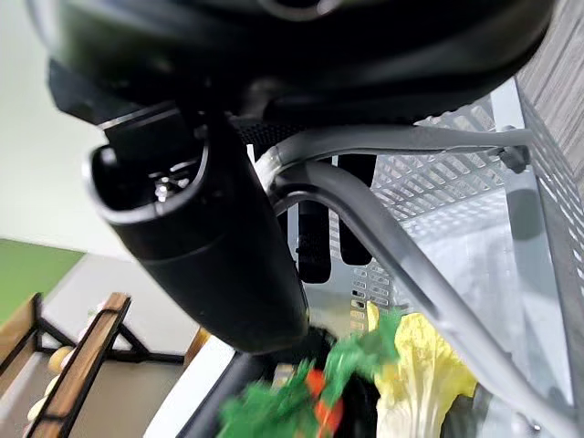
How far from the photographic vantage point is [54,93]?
52 mm

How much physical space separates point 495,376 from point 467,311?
0.03 metres

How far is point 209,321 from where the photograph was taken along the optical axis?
0.252 ft

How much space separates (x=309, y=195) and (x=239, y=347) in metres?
0.06

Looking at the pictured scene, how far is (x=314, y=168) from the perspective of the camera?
0.274 ft

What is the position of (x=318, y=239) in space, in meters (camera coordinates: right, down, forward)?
(0.014, 0.006, 0.139)

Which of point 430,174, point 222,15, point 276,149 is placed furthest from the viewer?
point 430,174

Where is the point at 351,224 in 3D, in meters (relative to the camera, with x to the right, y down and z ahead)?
(0.020, -0.001, 0.088)

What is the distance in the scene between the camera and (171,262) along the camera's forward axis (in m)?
0.06

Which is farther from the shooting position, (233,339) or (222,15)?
(233,339)

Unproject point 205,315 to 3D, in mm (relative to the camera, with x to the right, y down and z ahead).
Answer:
(-23, 24, 74)

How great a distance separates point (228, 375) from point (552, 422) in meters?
0.17

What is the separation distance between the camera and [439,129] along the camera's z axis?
0.394 ft

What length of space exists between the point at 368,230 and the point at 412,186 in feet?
0.96

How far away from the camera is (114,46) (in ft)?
0.14

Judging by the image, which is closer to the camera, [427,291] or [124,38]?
[124,38]

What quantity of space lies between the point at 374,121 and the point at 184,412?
0.617ft

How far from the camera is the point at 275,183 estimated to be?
0.280 feet

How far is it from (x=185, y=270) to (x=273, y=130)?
4.6cm

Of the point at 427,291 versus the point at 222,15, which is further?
the point at 427,291

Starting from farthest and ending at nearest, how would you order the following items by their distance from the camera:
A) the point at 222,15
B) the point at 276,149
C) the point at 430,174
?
the point at 430,174 → the point at 276,149 → the point at 222,15

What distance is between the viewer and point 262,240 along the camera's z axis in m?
0.07

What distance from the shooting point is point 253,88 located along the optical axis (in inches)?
1.99
